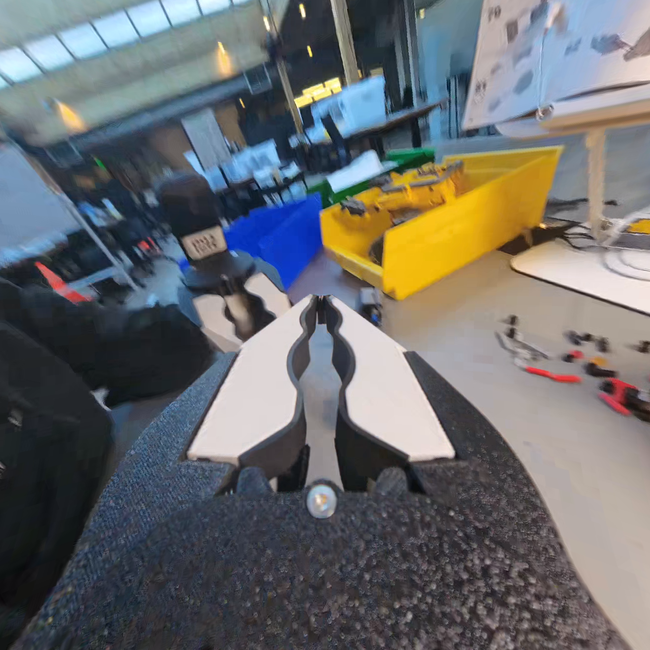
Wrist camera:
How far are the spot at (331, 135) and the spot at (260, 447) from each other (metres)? Around 3.95 m.
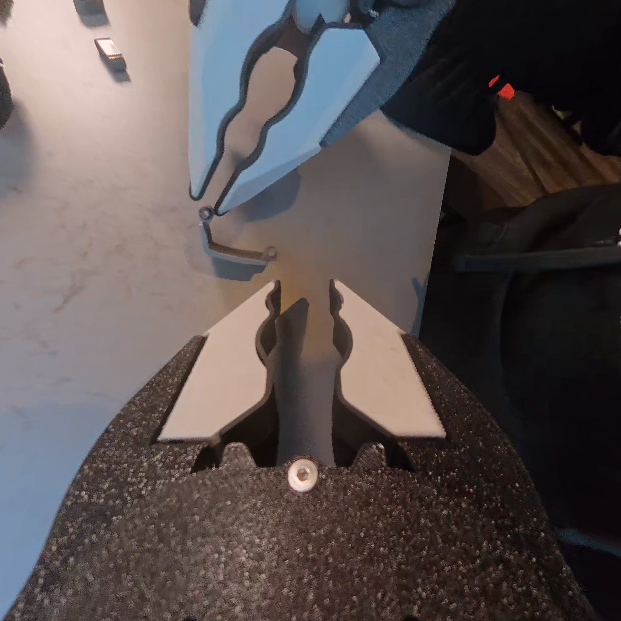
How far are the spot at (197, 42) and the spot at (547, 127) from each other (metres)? Around 3.21 m.
